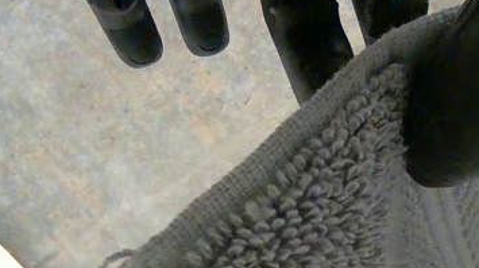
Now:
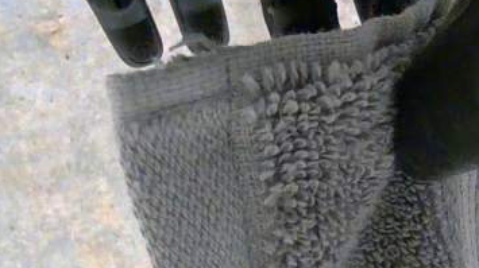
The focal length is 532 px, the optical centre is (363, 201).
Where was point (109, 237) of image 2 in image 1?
[214, 104]
